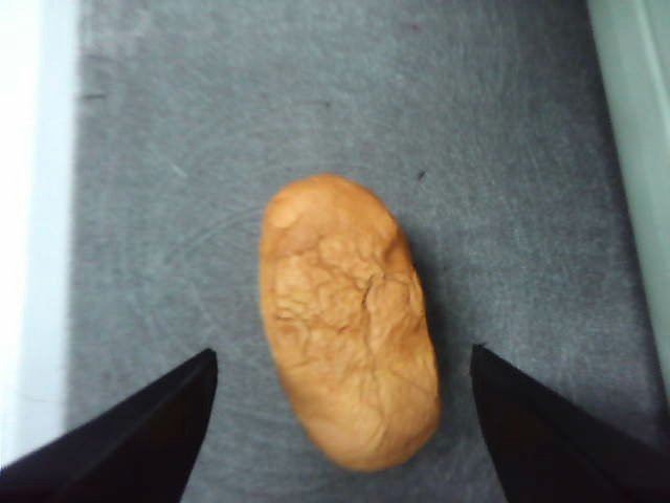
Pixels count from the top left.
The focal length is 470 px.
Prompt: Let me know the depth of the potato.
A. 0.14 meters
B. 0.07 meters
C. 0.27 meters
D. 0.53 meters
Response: A

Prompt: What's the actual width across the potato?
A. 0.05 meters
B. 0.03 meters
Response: A

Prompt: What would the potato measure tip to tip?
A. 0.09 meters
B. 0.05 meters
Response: A

